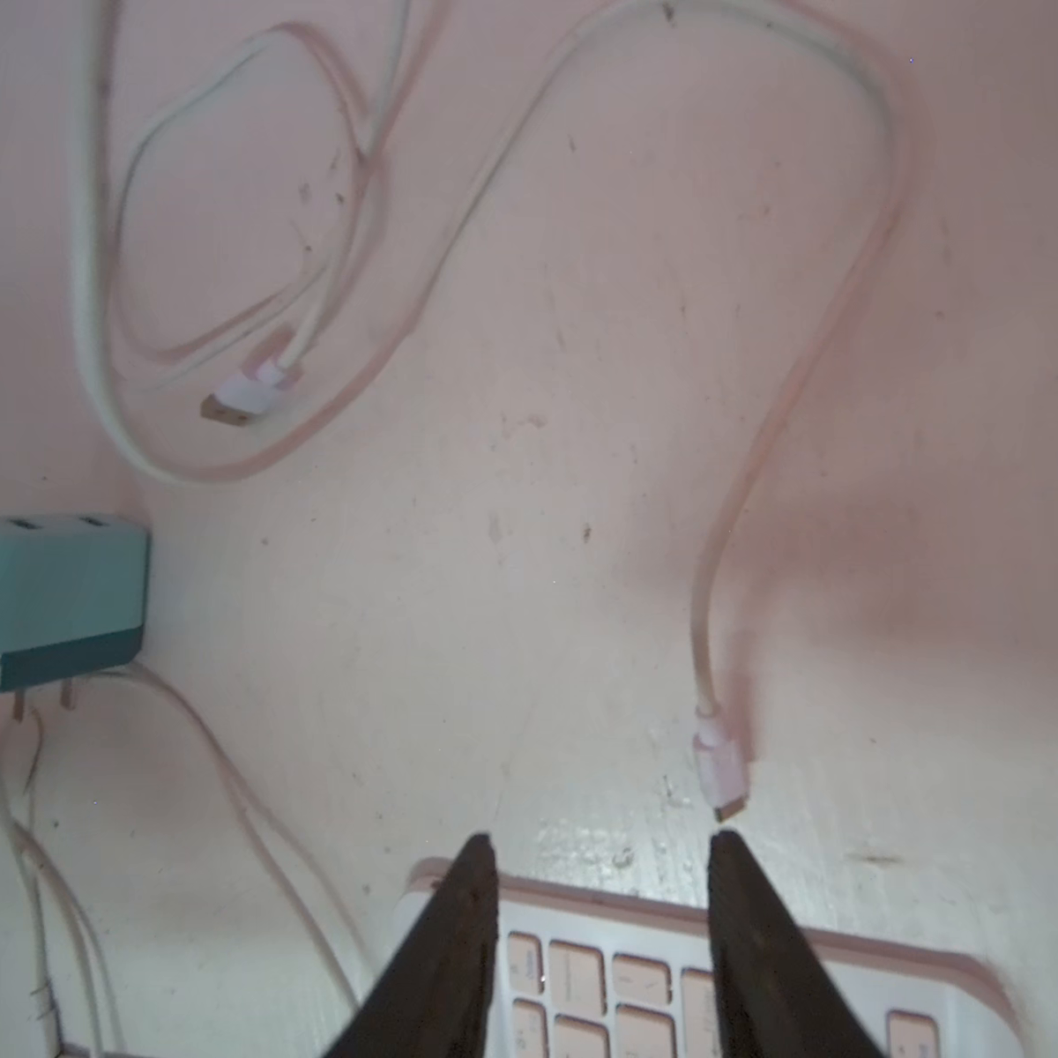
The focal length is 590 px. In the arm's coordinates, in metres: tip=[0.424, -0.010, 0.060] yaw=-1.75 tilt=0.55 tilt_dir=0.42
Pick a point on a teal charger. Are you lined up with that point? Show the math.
Teal charger: pixel (47, 596)
Spot straight below the gripper: (680, 752)
Error right in the image ≈ -0.188 m
Error up in the image ≈ 0.029 m
Image right, in the arm's axes = (cos(yaw), sin(yaw)) = (cos(-1.75), sin(-1.75)) = (-0.178, -0.984)
Image up, in the arm's axes = (-sin(yaw), cos(yaw)) = (0.984, -0.178)
Move = error right * image right + error up * image up = -0.188 * (-0.178, -0.984) + 0.029 * (0.984, -0.178) = (0.062, 0.180) m
Target = tip + move = (0.424, -0.010) + (0.062, 0.180) = (0.486, 0.170) m
Length of the move = sqrt(0.062^2 + 0.180^2) = 0.190 m
Lined up (within 0.02 m)? 0.190 >= 0.02, so no
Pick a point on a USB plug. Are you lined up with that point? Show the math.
USB plug: pixel (238, 404)
Spot straight below the gripper: (680, 752)
Error right in the image ≈ -0.134 m
Error up in the image ≈ 0.083 m
Image right, in the arm's axes = (cos(yaw), sin(yaw)) = (cos(-1.75), sin(-1.75)) = (-0.178, -0.984)
Image up, in the arm's axes = (-sin(yaw), cos(yaw)) = (0.984, -0.178)
Move = error right * image right + error up * image up = -0.134 * (-0.178, -0.984) + 0.083 * (0.984, -0.178) = (0.106, 0.117) m
Target = tip + move = (0.424, -0.010) + (0.106, 0.117) = (0.530, 0.107) m
Length of the move = sqrt(0.106^2 + 0.117^2) = 0.158 m
Lined up (within 0.02 m)? 0.158 >= 0.02, so no
